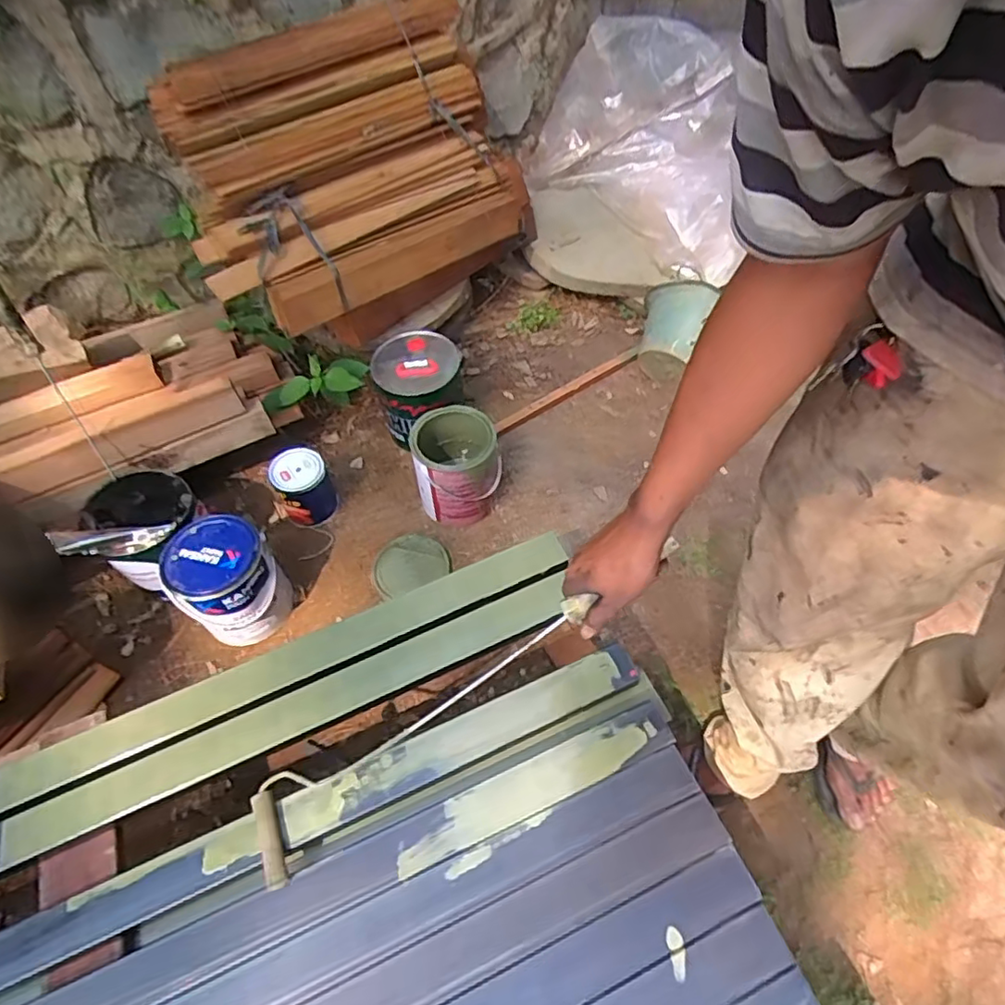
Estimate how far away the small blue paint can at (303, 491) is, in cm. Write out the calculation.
Opposite edges: (287, 449), (320, 525)
Real span ≈ 17.1 cm
Span in pixels = √((320 − 287)² + (525 − 449)²) = 83 px
Focal length ≈ 610 px
Depth = focal length × real span / span in pixels = 610 × 17.1 / 83 = 125.7 cm
